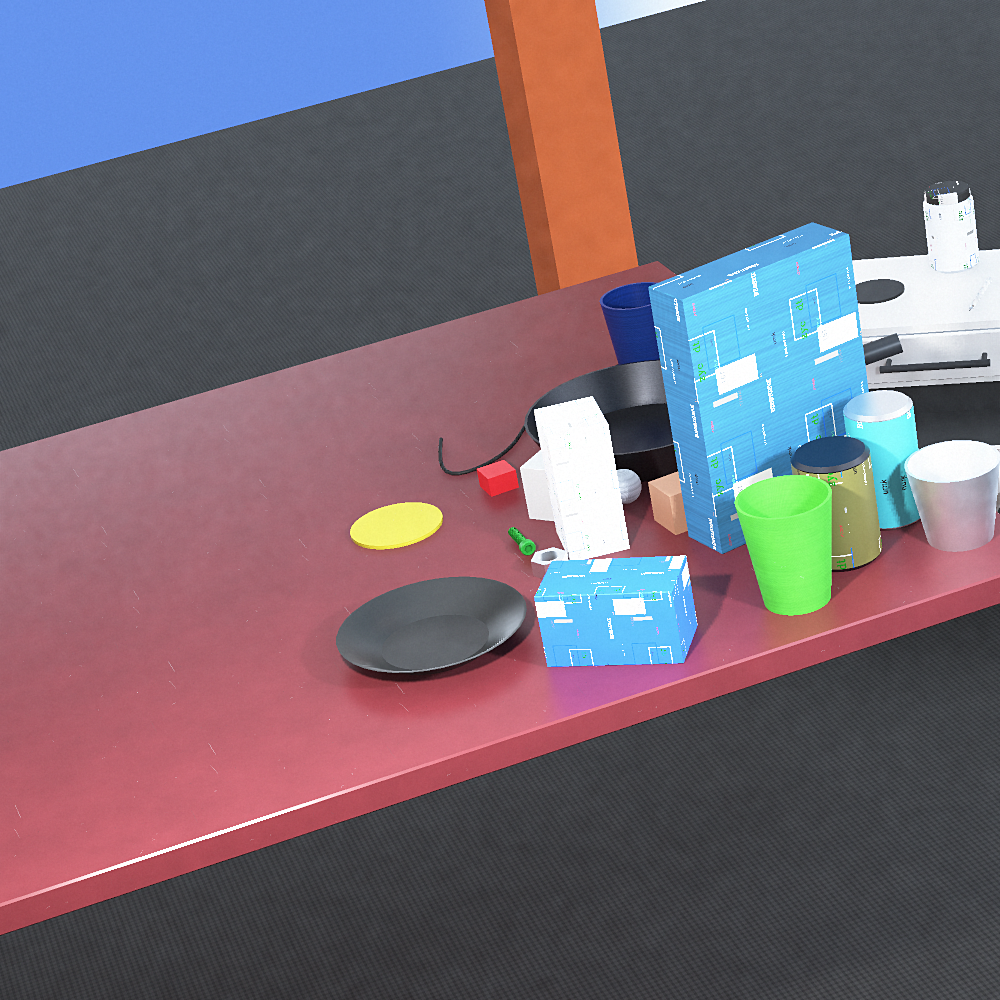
[request] The point at 340,841 nearer to the lens than the ball located at 628,485? Reply YES or NO.
[reply] NO.
[request] Is the point at 922,430 nearer the camera than the point at 638,632, or is it the reverse?
[reply] The point at 638,632.
[request] Please tell me the depth of the box located at 756,366 as seen from the camera. (Unit: feet) Round it. Spell it out.
[reply] Eight feet.
